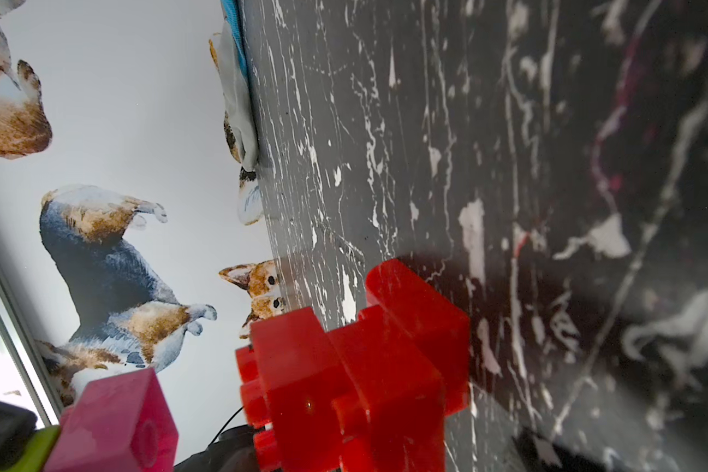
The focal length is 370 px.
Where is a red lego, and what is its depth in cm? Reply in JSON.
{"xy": [355, 392], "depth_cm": 8.6}
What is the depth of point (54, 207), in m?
0.564
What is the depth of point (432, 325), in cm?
10.2
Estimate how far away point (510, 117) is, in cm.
7.4
